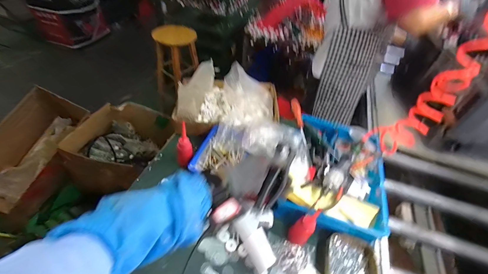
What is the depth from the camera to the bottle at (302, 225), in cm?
57.3
